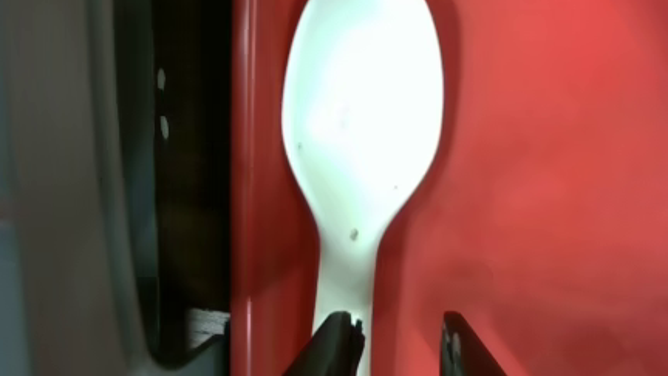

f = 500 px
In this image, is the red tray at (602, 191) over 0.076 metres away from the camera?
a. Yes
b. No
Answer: a
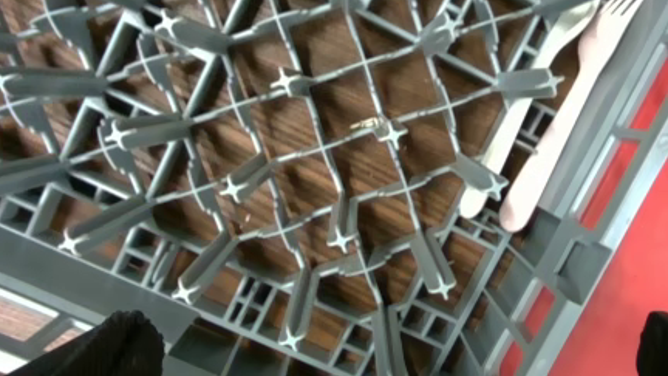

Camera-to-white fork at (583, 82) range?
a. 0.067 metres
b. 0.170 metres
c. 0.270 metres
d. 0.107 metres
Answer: c
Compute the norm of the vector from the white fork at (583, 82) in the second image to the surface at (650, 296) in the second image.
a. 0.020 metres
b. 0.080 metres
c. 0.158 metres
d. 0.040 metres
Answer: c
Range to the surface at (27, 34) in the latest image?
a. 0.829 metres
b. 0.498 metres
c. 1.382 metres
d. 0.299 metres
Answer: d
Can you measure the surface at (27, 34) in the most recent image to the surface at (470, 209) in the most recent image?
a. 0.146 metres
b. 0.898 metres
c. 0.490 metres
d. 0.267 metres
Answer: d
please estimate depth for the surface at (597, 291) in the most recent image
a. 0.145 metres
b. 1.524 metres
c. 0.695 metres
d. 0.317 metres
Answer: d
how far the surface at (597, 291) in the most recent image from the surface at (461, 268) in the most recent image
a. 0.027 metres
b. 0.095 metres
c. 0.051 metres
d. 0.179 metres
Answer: b
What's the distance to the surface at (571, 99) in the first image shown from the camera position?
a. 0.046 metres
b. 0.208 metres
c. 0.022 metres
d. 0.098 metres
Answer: d
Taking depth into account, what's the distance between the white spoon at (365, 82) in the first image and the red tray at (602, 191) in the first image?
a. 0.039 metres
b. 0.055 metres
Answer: b
